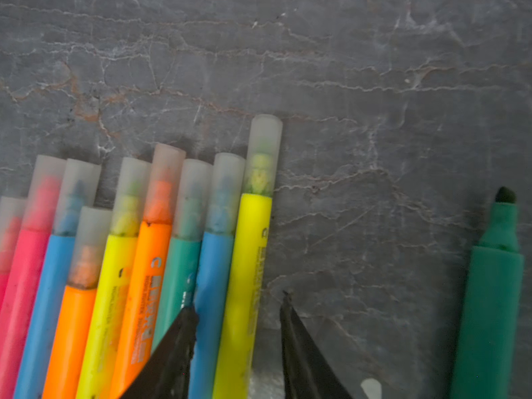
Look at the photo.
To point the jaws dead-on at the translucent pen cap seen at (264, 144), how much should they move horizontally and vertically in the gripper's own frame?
right: 1.5cm, up: 5.7cm
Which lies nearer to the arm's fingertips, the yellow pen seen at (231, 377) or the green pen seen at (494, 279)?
the yellow pen
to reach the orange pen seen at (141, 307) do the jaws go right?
no
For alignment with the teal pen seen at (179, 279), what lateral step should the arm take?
left: 2.5cm
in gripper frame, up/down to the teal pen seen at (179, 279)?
up: 0.6cm
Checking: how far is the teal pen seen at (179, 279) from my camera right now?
10.4cm
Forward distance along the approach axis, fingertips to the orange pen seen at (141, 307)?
0.9cm
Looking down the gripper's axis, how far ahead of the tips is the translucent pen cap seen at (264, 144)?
4.5cm
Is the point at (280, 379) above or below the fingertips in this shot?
below
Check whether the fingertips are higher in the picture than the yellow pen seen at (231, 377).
yes
